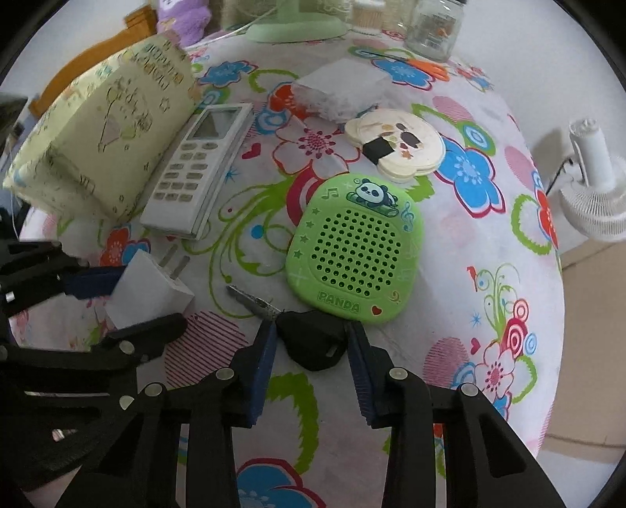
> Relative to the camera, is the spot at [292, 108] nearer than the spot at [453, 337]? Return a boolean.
False
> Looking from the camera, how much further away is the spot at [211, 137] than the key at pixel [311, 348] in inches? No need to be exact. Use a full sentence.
Along the viewing axis, the spot at [211, 137] lies beyond the key at pixel [311, 348] by 1 inch.
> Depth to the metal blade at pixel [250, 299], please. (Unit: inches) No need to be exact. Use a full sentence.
The picture puts the metal blade at pixel [250, 299] at a depth of 5 inches.
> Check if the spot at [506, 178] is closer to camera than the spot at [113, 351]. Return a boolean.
False
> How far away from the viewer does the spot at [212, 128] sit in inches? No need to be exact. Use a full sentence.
From the viewpoint of this photo, the spot at [212, 128] is 6 inches away.
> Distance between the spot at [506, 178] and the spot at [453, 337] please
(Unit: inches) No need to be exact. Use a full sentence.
Measured point to point, the spot at [506, 178] and the spot at [453, 337] are 6 inches apart.
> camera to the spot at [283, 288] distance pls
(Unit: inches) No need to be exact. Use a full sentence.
By my estimate, the spot at [283, 288] is 5 inches from the camera.
